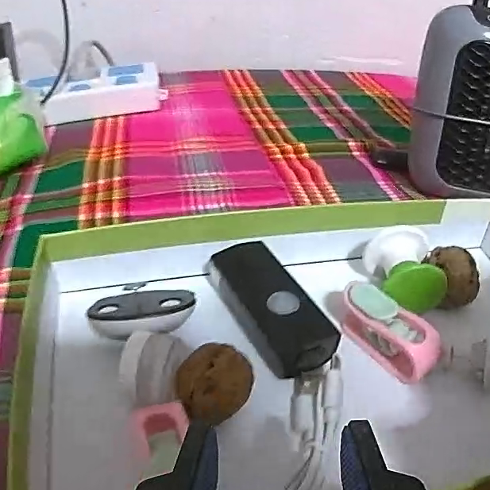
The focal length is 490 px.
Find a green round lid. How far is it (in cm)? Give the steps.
Pixel: (417, 285)
Opposite edges: (404, 308), (427, 265)
Apparent span = sqrt((427 - 404)**2 + (308 - 265)**2) = 49 px
Actual span ~ 2.2 cm
Depth = focal length * actual span / apparent span = 490 * 2.2 / 49 = 22.0 cm
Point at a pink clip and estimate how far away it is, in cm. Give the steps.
Pixel: (403, 342)
Opposite edges: (343, 294), (433, 367)
Apparent span = sqrt((433 - 343)**2 + (367 - 294)**2) = 116 px
Actual span ~ 4.8 cm
Depth = focal length * actual span / apparent span = 490 * 4.8 / 116 = 20.3 cm
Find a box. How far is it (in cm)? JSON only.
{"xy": [474, 443], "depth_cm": 17.9}
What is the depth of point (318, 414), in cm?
18.5
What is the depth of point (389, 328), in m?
0.198
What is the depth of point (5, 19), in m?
0.409
